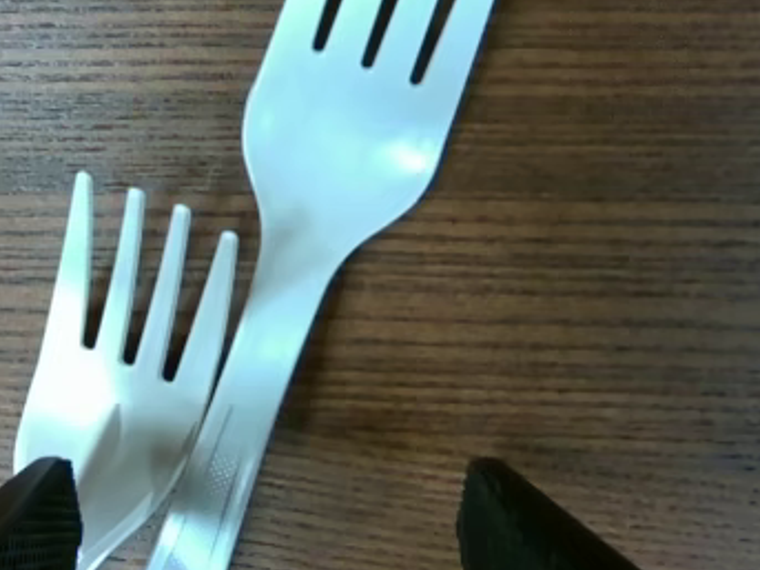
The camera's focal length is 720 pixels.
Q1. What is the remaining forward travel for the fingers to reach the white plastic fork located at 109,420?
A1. 0.017 meters

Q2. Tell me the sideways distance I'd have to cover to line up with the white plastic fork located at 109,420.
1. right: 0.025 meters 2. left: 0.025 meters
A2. 2

